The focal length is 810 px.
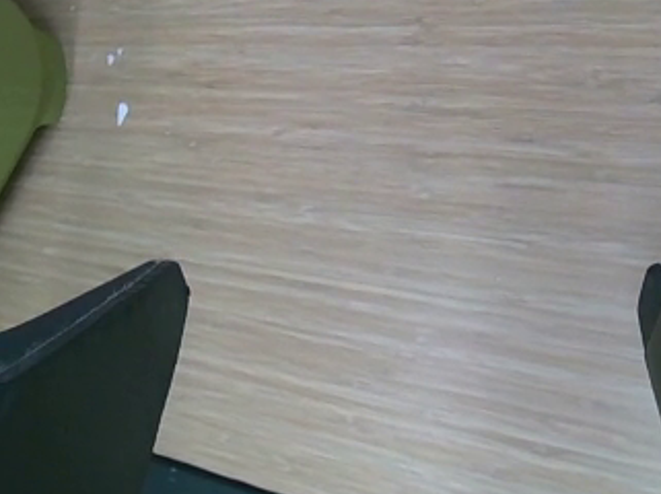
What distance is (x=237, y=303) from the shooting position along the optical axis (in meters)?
0.519

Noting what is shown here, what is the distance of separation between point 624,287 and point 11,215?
465mm

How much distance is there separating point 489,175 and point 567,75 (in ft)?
0.219

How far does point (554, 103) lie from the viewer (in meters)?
0.400

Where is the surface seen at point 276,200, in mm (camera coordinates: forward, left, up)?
(501, 32, 29)

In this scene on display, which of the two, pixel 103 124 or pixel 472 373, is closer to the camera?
pixel 472 373

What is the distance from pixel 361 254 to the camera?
0.467 m

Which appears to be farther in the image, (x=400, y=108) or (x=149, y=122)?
(x=149, y=122)

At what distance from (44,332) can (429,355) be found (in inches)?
13.84

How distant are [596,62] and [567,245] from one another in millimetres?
94

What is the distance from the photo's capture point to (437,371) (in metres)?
0.441

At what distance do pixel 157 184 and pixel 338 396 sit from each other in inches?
7.63

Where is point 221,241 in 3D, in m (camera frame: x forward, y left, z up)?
(0.526, 0.068, 0.004)

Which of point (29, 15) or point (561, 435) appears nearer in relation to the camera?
point (561, 435)

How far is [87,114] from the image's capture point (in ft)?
1.955

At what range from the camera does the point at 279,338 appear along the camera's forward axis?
501 mm

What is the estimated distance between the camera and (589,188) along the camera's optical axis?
391mm

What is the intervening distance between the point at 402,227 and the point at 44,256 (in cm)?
30.1

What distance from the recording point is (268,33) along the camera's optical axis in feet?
1.653

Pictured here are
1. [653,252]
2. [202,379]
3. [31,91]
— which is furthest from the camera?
[31,91]

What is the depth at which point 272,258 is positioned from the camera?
0.503 m

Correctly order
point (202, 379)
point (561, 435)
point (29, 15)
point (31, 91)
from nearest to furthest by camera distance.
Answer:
point (561, 435)
point (202, 379)
point (31, 91)
point (29, 15)

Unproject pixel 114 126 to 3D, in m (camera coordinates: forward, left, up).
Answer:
(0.580, 0.150, 0.085)
